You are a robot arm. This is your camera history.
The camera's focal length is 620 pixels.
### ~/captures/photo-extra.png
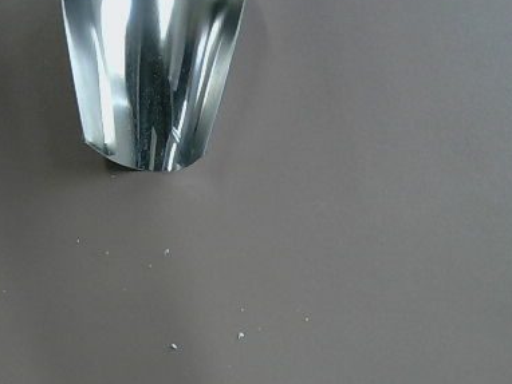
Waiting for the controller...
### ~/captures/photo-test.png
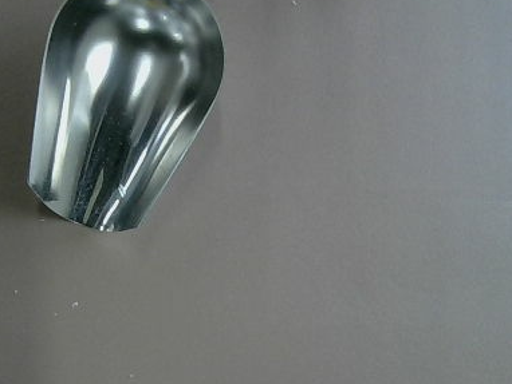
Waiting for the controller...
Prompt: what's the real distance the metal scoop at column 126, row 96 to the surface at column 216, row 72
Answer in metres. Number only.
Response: 0.053

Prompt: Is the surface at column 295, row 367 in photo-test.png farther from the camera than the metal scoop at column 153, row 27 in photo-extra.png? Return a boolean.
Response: true

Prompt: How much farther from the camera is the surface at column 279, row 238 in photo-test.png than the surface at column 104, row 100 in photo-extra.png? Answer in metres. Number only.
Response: 0.053

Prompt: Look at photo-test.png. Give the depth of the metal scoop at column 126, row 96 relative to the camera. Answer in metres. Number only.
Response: 0.346

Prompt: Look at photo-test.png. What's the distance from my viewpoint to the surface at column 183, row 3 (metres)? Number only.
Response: 0.338

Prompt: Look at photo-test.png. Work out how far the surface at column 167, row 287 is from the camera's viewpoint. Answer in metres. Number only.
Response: 0.369

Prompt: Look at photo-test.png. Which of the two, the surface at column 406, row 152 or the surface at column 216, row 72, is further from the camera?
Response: surface at column 406, row 152

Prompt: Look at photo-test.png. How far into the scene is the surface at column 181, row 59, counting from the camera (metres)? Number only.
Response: 0.349

